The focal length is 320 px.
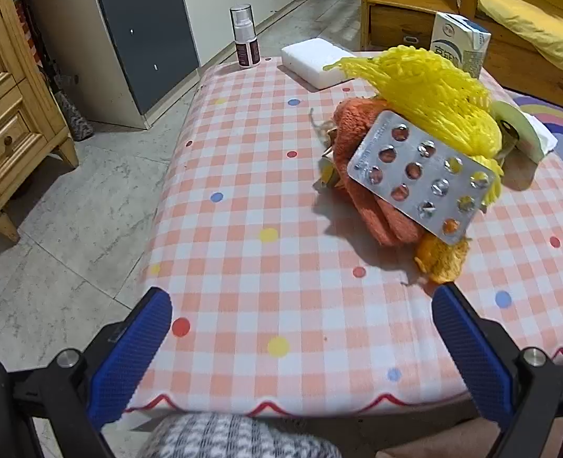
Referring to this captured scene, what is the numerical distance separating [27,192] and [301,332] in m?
1.327

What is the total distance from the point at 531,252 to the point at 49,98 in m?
1.240

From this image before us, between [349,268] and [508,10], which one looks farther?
[508,10]

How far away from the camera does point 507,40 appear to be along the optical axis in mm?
907

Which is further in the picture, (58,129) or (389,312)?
(58,129)

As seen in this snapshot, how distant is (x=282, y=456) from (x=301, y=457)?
0.014m

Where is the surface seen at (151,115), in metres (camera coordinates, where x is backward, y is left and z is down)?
(-1.102, 0.498, -0.416)

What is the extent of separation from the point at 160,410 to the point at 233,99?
0.352 metres

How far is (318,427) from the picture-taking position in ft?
1.711

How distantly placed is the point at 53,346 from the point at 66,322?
0.252 ft

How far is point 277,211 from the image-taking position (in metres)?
0.271

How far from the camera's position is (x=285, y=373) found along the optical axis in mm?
191

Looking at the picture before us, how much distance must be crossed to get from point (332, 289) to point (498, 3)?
1344 millimetres

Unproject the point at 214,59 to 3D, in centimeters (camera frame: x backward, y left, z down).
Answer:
(-131.5, 31.8, -76.2)

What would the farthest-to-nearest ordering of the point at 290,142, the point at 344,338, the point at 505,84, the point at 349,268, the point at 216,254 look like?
the point at 505,84
the point at 290,142
the point at 216,254
the point at 349,268
the point at 344,338

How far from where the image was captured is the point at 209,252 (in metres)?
0.255

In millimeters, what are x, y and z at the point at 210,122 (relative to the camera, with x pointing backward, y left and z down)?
(-364, 85, -124)

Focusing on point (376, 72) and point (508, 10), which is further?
point (508, 10)

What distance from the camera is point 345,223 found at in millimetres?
256

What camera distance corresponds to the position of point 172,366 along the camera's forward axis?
201 mm

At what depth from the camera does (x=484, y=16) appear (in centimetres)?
88.8

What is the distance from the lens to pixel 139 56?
0.926 meters

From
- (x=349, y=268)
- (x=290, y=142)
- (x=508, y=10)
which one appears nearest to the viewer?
(x=349, y=268)
